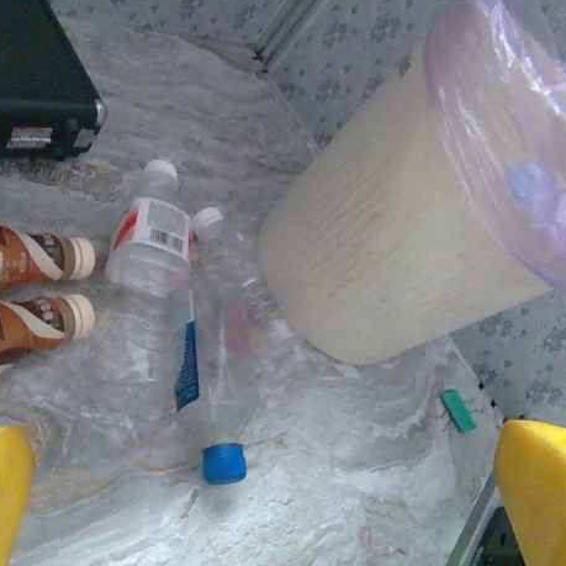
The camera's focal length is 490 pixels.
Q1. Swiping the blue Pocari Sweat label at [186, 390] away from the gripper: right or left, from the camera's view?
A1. left

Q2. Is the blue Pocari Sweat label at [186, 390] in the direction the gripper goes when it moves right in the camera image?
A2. no

